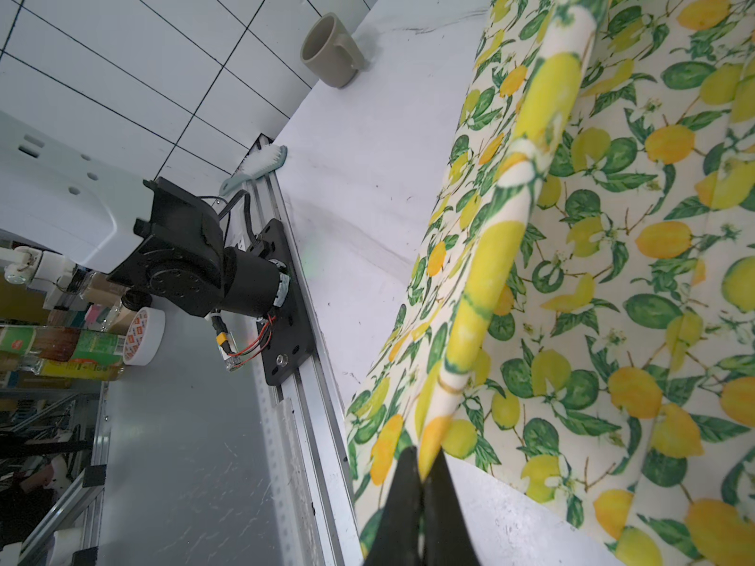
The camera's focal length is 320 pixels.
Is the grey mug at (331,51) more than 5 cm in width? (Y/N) Y.
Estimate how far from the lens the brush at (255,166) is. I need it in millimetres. 477 mm.
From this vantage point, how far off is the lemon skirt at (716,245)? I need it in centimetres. 16.1 cm.
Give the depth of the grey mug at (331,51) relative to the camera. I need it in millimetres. 377 mm.
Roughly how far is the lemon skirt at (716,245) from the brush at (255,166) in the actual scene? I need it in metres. 0.531 m.
